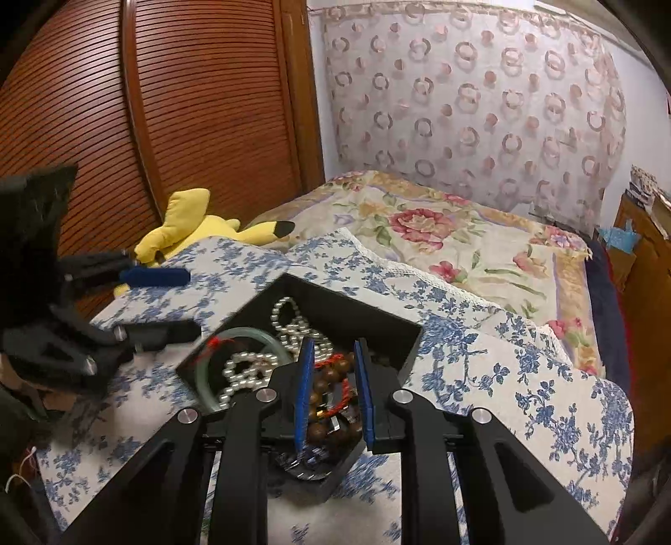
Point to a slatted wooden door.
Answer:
(126, 105)

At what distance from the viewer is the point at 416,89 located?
1378 mm

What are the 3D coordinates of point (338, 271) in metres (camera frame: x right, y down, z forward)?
(0.010, -0.030, 0.637)

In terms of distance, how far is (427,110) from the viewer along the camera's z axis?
144.2cm

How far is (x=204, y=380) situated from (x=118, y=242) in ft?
2.648

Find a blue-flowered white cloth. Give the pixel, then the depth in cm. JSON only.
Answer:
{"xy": [524, 377], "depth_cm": 17.3}

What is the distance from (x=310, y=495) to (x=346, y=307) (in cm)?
14.2

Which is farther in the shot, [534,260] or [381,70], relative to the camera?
[381,70]

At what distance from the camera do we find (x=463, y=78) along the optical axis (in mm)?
1146

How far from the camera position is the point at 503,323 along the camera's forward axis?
444mm

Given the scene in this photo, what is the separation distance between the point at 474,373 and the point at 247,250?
33.3cm

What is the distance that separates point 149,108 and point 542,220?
7.499ft

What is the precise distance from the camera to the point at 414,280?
67.5 centimetres

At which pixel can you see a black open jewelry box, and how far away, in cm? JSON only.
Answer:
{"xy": [369, 323], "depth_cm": 18.9}

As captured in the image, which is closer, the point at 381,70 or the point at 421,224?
the point at 421,224

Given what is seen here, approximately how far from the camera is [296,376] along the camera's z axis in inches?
3.70

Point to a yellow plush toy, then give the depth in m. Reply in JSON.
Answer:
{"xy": [197, 226], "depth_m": 0.596}

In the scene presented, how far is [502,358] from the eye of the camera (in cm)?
19.3

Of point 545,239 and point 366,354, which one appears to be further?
point 545,239

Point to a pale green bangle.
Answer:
(247, 335)

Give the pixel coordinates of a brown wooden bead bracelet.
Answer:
(331, 373)

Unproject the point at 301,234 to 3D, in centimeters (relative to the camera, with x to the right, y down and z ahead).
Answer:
(-11.0, -16.2, 85.9)

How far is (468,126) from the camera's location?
1355mm
